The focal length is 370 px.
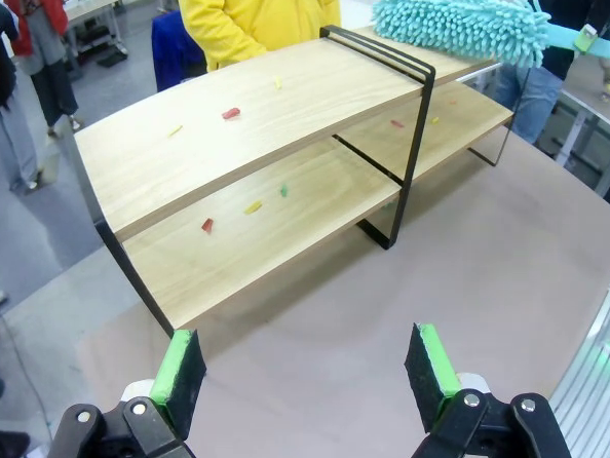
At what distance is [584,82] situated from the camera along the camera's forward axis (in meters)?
1.472

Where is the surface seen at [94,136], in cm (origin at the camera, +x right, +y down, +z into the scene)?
(-23.8, -10.7, 36.9)

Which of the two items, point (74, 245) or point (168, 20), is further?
point (74, 245)

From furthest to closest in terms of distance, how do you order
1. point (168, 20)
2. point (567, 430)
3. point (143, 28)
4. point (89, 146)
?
point (143, 28), point (168, 20), point (567, 430), point (89, 146)

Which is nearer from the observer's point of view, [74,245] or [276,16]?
[276,16]

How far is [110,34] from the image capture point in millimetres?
3795

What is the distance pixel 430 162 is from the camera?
2.001ft

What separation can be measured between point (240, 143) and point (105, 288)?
1.558 metres

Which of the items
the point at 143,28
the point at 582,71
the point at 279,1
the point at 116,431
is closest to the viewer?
the point at 116,431

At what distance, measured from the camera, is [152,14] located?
4.310 meters

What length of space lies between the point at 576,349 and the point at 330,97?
0.622 metres

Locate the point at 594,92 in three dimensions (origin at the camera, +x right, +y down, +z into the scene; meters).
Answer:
(1.490, -0.710, 1.412)

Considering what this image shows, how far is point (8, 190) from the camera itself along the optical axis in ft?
6.890

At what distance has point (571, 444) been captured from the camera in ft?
1.438

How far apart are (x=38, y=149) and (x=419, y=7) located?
9.805ft

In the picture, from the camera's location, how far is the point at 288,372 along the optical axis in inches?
21.49

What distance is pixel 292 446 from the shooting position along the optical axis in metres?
0.471

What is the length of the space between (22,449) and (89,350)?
1.179 m

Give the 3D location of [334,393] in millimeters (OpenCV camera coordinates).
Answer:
(45, 248, 523)

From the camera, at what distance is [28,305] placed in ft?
5.034

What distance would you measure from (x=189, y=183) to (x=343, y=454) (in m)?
0.420

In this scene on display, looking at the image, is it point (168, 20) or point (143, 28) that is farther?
point (143, 28)

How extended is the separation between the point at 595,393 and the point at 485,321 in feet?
0.920
